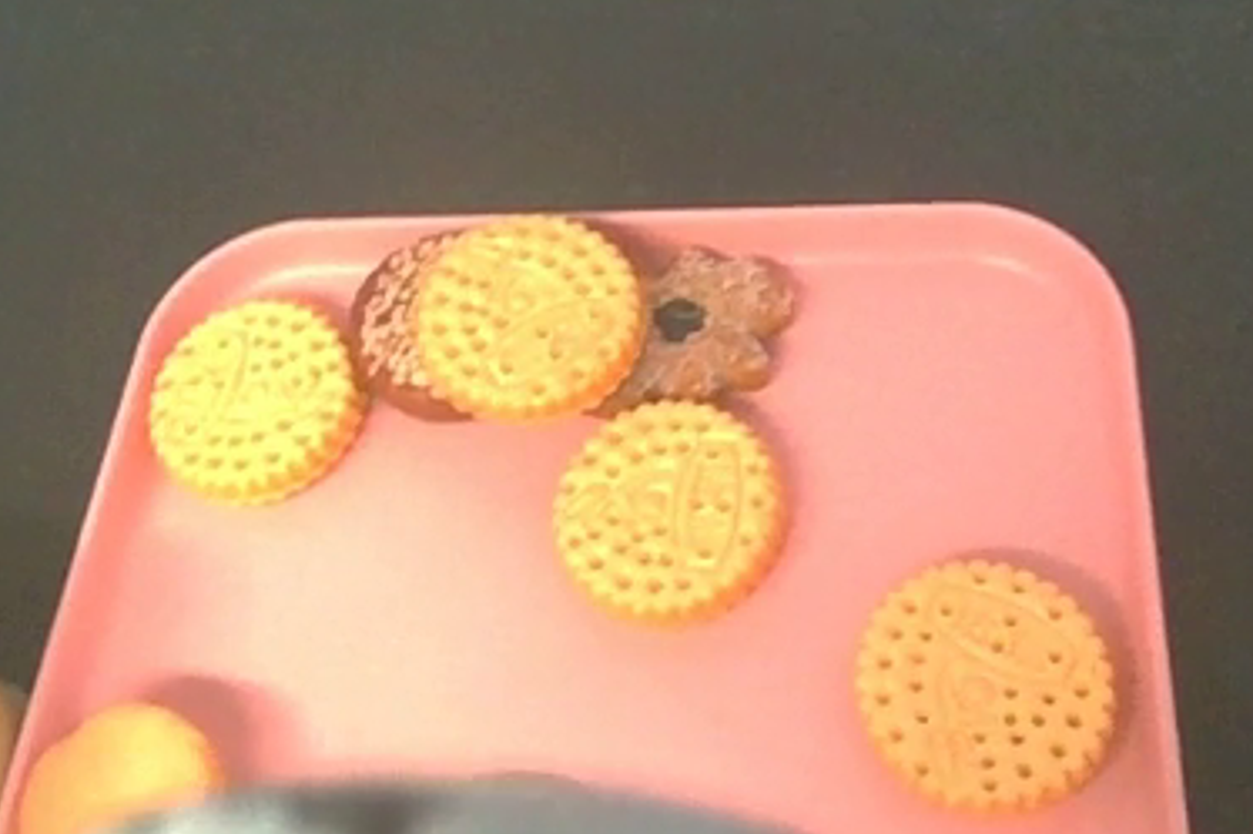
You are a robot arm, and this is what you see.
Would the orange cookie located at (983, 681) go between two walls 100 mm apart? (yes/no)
yes
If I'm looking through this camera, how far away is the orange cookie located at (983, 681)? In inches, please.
10.4 in
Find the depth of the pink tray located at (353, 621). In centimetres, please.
29.7 cm
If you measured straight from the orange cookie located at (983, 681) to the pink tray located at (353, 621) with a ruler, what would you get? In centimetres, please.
12.7 cm
